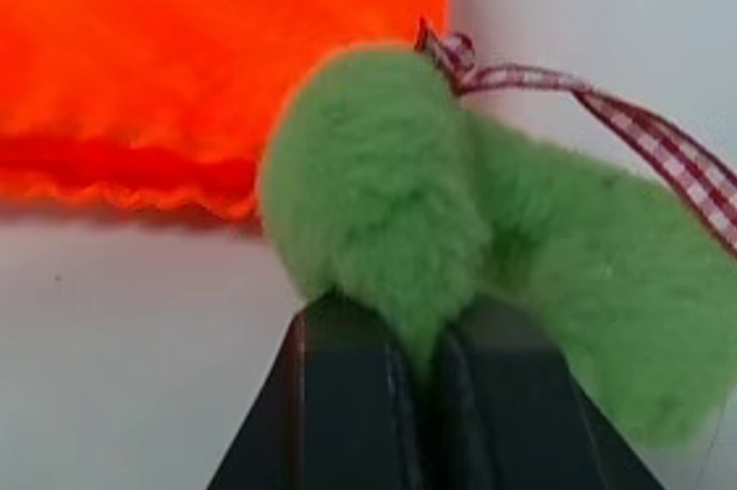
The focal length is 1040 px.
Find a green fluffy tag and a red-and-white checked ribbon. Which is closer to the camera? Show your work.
Green fluffy tag: at (407, 205), depth ≈ 9.2 cm
Red-and-white checked ribbon: at (677, 166), depth ≈ 11.9 cm
Depths: 9.2 < 11.9
Closer: green fluffy tag
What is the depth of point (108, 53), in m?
0.198
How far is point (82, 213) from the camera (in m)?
0.196
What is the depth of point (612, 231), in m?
0.113
